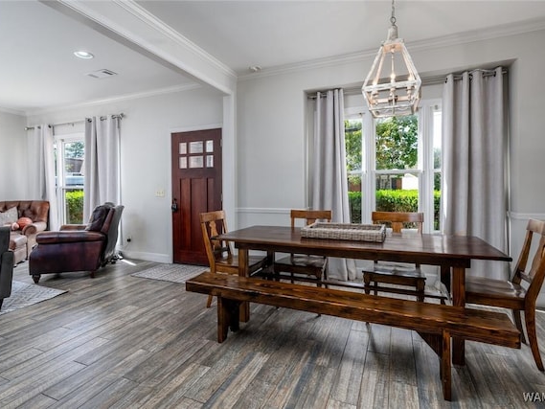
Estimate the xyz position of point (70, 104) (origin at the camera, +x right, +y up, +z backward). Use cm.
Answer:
(-375, 185, -544)

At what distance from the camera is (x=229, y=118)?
162 inches

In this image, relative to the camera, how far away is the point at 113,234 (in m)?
4.30

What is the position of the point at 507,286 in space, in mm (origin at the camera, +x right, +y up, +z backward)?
(1614, -568, -2135)

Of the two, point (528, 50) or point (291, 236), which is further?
point (528, 50)

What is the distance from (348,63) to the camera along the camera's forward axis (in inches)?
145

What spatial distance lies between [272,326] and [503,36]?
362 centimetres

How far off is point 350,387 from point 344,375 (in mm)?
110

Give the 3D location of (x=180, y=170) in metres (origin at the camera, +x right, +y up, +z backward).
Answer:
(-1.46, 0.55, -4.70)

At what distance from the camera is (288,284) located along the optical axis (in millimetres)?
2260

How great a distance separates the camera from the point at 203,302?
10.1 feet

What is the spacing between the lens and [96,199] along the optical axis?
5.18 metres

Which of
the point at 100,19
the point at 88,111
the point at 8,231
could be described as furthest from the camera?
the point at 88,111

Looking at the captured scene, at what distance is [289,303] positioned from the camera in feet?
6.68

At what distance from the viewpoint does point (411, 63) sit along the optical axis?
76.4 inches

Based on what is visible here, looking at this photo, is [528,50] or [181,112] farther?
[181,112]

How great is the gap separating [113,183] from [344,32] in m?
4.18

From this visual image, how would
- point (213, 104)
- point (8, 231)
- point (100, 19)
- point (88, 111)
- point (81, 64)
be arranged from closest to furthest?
point (100, 19)
point (8, 231)
point (81, 64)
point (213, 104)
point (88, 111)

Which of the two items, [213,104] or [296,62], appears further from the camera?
[213,104]

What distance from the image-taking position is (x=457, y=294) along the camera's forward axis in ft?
6.44

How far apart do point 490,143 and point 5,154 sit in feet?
26.1

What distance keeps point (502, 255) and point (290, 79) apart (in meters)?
3.07

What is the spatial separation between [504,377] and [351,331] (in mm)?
970
